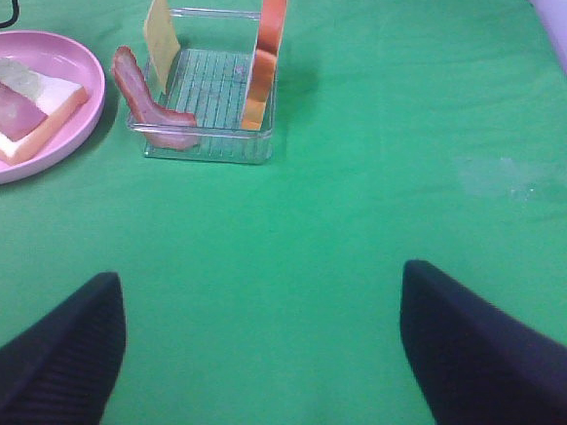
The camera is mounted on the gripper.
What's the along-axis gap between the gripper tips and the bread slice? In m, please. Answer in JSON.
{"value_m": 0.38}
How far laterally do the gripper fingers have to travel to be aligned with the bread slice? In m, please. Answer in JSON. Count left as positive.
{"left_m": 0.18}
